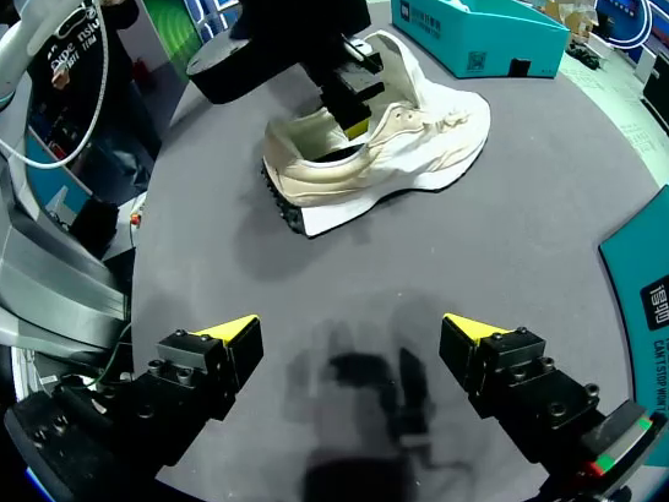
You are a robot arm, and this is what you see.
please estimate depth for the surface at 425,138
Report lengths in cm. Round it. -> Around 22 cm.
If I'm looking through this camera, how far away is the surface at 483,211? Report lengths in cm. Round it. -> The camera is 25 cm from the surface at 483,211.
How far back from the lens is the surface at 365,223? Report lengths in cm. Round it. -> Somewhere near 28 cm.
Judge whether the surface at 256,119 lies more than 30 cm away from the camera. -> yes
